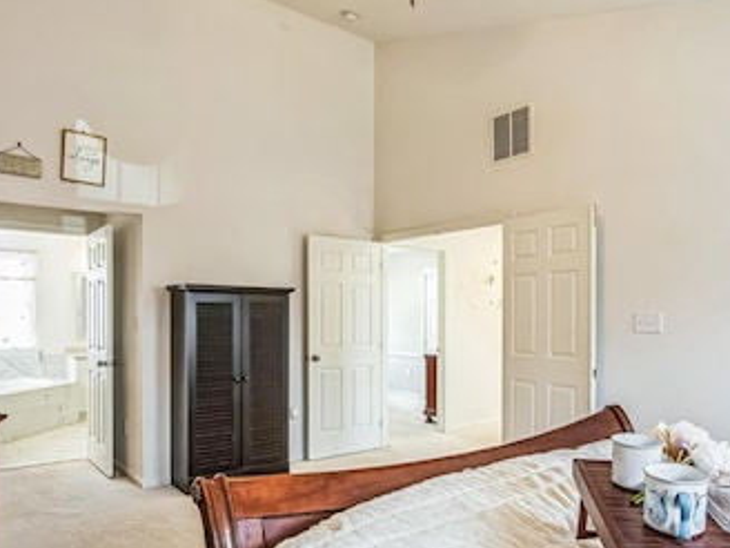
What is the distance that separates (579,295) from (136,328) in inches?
126

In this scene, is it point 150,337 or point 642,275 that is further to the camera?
point 150,337

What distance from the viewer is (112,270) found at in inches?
189

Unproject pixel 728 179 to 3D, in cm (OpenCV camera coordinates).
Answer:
(217, -55, 330)

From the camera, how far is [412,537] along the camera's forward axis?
1.23m

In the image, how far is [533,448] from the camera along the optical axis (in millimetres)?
2069

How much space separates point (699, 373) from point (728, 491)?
2461 mm

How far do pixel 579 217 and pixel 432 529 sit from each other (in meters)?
2.96

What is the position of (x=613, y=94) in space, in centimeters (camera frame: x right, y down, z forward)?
(166, -117, 382)

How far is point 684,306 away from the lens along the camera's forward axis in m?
3.39

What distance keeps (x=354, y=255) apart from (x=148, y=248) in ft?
5.88

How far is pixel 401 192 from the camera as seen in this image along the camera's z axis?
5375 mm

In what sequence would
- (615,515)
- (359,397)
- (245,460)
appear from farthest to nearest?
(359,397) → (245,460) → (615,515)

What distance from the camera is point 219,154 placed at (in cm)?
479

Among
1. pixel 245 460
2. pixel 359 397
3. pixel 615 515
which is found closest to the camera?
pixel 615 515

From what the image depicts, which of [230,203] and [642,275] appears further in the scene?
[230,203]

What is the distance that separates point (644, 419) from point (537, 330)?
0.93 metres

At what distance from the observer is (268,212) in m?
5.01

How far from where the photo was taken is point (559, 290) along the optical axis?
3.85m

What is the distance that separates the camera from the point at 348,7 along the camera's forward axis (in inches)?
193

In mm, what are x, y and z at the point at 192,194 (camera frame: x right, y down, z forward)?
(-1302, -579, 4624)

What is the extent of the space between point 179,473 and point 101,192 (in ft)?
6.78
